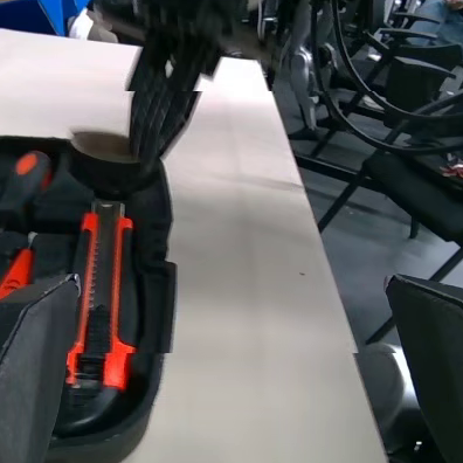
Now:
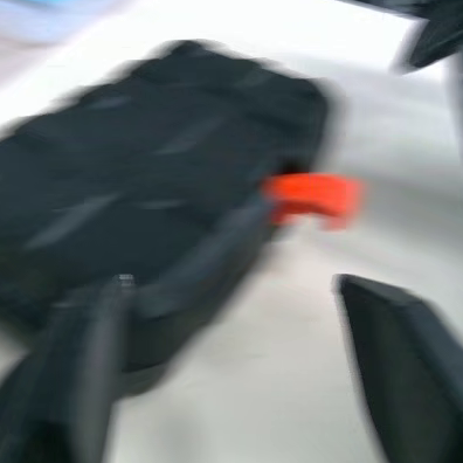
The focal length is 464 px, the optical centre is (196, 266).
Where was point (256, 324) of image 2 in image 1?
out of view
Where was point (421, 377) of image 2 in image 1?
on the gripper
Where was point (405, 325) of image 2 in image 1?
on the gripper
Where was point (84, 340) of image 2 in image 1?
on the gripper
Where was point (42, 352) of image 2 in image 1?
on the gripper
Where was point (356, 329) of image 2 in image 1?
on the gripper
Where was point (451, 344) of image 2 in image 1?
on the gripper
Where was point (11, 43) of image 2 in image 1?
out of view
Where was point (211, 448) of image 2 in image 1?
out of view
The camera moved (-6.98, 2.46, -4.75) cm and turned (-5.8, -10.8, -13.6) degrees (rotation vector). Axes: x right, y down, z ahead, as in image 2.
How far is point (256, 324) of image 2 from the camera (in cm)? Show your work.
In image 1: out of view, so can't triangulate
Estimated depth: about 20.7 cm
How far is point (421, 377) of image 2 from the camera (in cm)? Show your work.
In image 1: it moves with the camera, so can't triangulate
Estimated depth: about 7.2 cm
